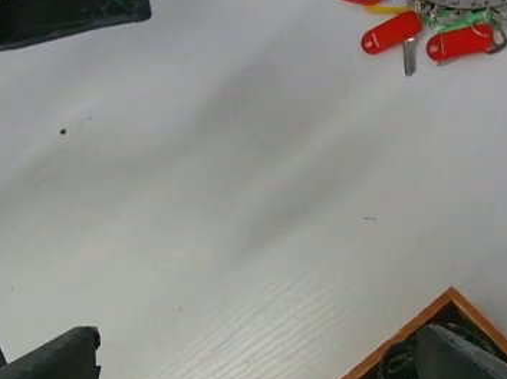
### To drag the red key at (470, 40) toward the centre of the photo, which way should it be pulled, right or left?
Left

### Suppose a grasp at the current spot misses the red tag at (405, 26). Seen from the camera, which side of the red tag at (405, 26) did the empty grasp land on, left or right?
Left

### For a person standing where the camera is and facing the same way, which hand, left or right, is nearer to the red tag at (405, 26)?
Right

